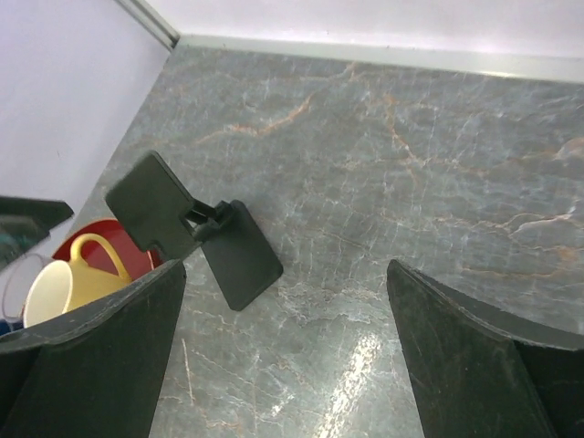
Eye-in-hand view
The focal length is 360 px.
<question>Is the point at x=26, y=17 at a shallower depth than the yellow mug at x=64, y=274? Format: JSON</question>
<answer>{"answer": false}</answer>
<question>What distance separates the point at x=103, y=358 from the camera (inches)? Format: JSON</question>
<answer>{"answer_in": 3.4}</answer>
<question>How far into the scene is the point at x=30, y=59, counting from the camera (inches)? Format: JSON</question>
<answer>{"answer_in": 21.3}</answer>
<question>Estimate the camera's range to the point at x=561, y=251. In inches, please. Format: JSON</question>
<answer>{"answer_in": 9.9}</answer>
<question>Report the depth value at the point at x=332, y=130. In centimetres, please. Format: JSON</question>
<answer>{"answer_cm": 39.0}</answer>
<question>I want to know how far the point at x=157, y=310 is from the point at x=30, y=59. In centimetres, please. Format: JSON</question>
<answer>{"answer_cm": 61.6}</answer>
